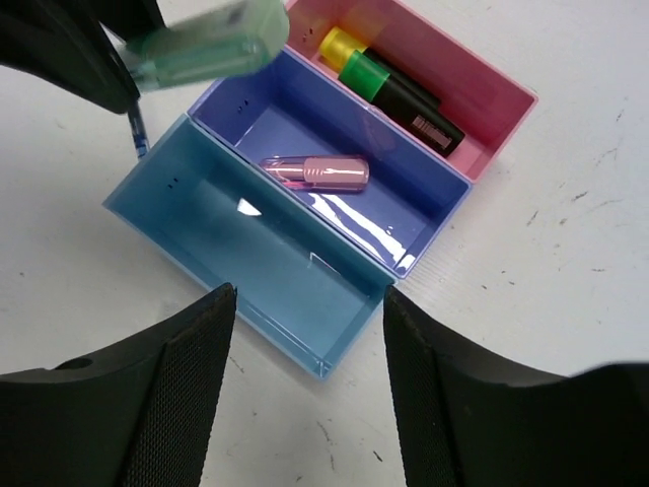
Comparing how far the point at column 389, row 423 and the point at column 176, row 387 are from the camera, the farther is the point at column 389, row 423.
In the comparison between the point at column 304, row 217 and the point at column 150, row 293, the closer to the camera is the point at column 304, row 217.
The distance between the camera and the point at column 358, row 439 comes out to 28.7 cm.
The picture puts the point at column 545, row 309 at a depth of 30.4 cm.
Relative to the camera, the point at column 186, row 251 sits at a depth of 30.0 cm.
